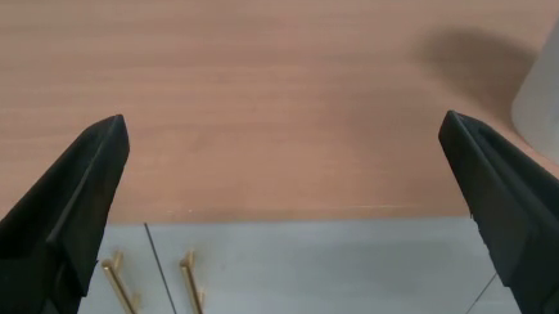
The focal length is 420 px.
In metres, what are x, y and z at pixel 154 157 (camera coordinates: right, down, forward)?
(-0.130, 0.000, 0.429)

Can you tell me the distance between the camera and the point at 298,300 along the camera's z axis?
0.556 meters

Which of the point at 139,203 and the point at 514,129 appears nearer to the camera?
the point at 139,203

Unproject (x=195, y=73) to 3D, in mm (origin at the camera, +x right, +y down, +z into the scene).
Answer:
(-110, -109, 544)

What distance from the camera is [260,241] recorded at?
0.440 metres

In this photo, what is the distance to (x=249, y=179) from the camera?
412 millimetres

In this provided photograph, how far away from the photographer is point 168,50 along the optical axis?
1.923ft

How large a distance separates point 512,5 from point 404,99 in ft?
1.227

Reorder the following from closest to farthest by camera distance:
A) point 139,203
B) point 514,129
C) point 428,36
point 139,203 < point 514,129 < point 428,36

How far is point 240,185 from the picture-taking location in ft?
1.331

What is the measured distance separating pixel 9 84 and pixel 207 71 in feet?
0.842

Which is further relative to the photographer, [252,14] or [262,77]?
[252,14]

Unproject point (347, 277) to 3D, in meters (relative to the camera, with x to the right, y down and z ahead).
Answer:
(0.082, 0.145, 0.514)

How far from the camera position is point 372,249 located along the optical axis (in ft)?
1.532

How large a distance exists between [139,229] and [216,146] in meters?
0.116

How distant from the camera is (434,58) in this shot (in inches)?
23.44

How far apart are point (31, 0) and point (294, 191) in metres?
0.621

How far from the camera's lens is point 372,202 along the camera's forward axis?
397 millimetres

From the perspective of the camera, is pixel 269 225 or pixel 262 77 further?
pixel 262 77

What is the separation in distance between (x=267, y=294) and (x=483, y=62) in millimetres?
429

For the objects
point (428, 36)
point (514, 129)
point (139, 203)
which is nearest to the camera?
point (139, 203)

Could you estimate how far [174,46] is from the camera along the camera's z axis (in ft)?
1.944

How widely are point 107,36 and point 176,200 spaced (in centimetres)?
35.5
